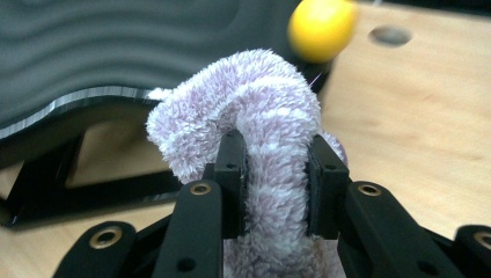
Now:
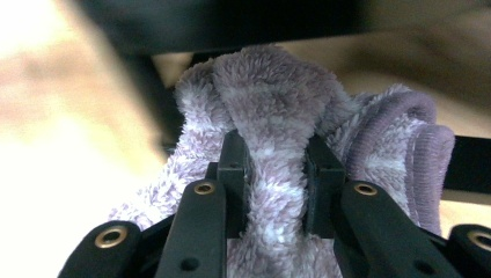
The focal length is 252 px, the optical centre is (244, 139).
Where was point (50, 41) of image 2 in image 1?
out of view
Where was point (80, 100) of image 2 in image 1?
out of view
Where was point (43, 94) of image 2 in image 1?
out of view
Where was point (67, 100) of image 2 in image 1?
out of view
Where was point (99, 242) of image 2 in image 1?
on the gripper
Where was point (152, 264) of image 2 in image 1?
on the gripper
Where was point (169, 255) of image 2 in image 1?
on the gripper
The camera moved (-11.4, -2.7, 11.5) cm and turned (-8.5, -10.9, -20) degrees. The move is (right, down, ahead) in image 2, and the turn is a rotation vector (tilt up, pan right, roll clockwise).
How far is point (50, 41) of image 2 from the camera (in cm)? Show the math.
Same point in image 1: out of view, so can't triangulate
Estimated depth ≈ 19.1 cm
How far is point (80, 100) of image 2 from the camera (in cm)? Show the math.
Same point in image 1: out of view, so can't triangulate
Estimated depth ≈ 15.8 cm
